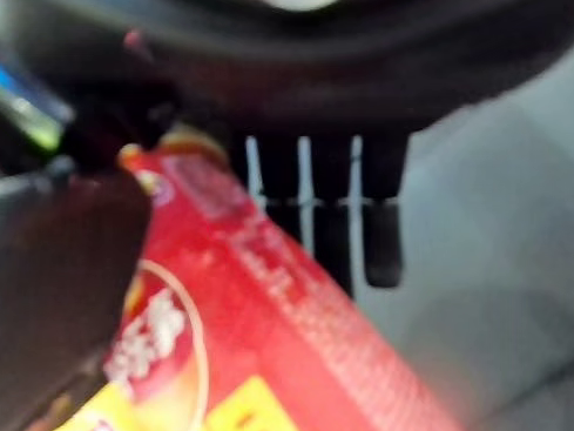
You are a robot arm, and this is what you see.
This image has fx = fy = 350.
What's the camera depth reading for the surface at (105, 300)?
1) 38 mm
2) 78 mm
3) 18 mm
2)
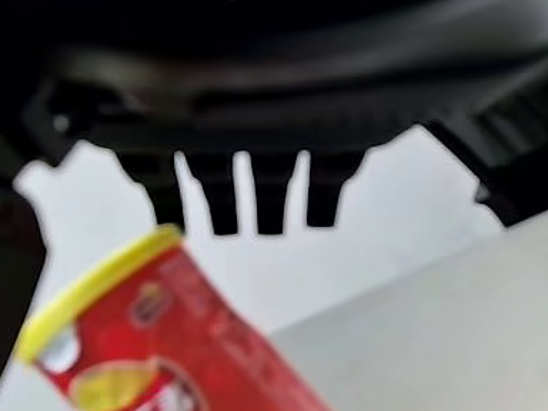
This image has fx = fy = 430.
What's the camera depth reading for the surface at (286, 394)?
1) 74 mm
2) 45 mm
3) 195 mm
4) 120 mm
4)
